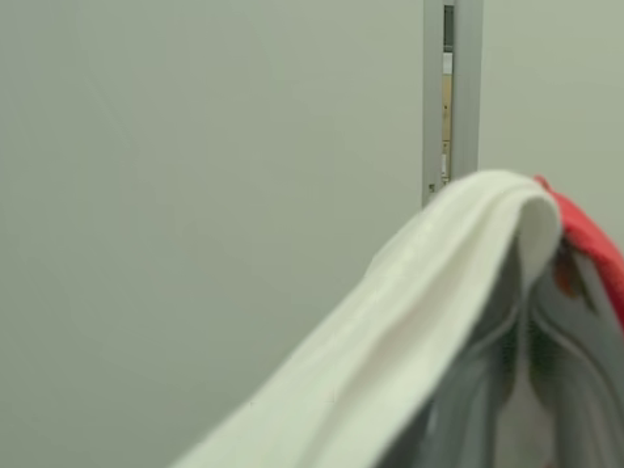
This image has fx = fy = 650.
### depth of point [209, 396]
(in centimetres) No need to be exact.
83 centimetres

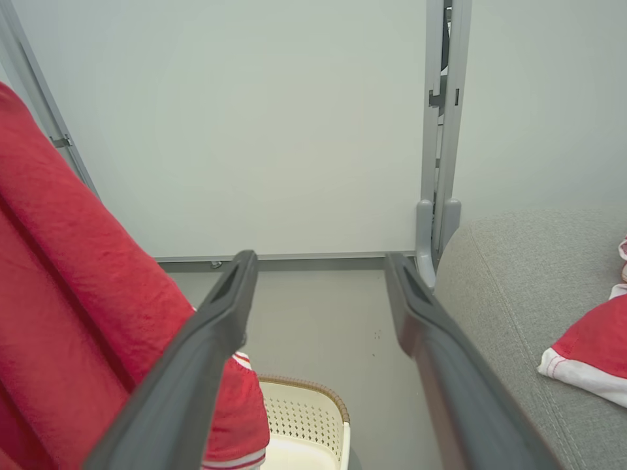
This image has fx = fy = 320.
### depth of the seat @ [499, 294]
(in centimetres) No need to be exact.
39 centimetres

